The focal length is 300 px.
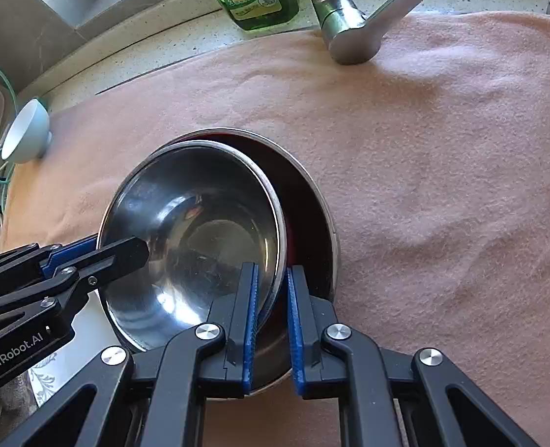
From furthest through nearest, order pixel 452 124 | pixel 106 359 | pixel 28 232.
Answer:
pixel 28 232 > pixel 452 124 > pixel 106 359

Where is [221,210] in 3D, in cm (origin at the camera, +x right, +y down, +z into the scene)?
(-3.0, -0.7, 17.2)

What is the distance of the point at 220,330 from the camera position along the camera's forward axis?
79 mm

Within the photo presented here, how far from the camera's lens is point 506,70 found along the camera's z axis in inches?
6.68

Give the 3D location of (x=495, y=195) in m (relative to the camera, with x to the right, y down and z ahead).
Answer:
(0.147, -0.015, 0.162)

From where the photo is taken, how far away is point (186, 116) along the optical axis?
0.269 metres

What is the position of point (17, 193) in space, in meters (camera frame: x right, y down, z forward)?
(-0.437, -0.038, 0.377)

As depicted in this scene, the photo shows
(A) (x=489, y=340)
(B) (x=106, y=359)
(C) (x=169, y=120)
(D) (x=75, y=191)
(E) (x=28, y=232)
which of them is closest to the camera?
(B) (x=106, y=359)

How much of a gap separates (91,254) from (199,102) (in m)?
0.191

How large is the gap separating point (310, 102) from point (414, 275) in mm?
150

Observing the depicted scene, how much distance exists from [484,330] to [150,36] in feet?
1.854

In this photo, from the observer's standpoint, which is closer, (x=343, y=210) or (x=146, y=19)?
(x=343, y=210)

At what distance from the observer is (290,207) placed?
0.137 meters

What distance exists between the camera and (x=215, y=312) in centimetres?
9.4

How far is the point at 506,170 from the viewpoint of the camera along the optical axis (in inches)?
6.37

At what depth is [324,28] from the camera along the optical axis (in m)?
0.204

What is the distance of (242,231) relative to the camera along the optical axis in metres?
0.166

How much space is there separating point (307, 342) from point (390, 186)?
0.471ft

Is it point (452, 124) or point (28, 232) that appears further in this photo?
point (28, 232)

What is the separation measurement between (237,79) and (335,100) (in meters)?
0.101

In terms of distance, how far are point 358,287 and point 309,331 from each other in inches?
4.40

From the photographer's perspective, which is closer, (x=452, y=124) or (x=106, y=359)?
(x=106, y=359)

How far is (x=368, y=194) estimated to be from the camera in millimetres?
195
